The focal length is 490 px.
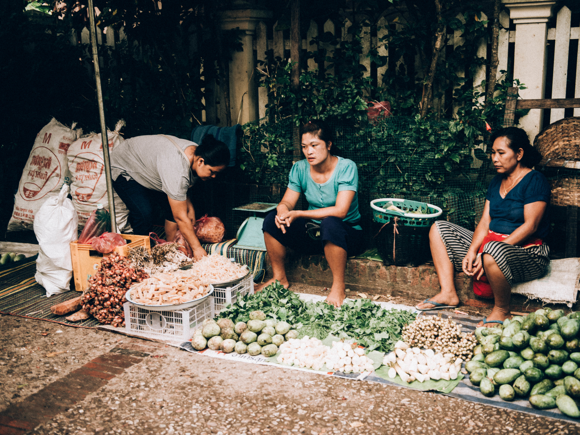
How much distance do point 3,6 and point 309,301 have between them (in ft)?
18.6

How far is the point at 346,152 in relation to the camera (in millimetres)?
4942

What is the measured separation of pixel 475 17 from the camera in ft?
15.9

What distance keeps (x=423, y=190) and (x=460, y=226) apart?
50 centimetres

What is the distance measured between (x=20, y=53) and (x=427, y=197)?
5.41 meters

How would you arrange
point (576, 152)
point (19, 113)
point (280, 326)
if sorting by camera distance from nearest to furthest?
point (280, 326) → point (576, 152) → point (19, 113)

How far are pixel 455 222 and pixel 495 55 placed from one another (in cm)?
167

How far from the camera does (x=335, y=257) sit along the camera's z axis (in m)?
4.18

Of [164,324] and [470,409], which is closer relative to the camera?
[470,409]

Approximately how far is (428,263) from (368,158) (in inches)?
46.7

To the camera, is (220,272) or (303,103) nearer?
(220,272)

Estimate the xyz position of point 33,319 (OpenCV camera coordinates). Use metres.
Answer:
(-2.14, 0.85, 4.11)

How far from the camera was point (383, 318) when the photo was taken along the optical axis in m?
3.63

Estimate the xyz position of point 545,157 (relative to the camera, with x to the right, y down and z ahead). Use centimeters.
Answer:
(230, -54, 438)

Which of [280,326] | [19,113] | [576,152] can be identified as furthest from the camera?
[19,113]

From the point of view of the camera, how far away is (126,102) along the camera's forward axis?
598 cm

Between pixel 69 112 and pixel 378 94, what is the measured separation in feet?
12.7

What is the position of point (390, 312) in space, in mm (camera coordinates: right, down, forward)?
(768, 727, 3724)

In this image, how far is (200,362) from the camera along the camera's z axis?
3354 mm

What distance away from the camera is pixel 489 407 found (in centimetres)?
273

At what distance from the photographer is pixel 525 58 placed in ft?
15.6

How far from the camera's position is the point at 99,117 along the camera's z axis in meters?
4.80

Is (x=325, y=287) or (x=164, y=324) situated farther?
(x=325, y=287)
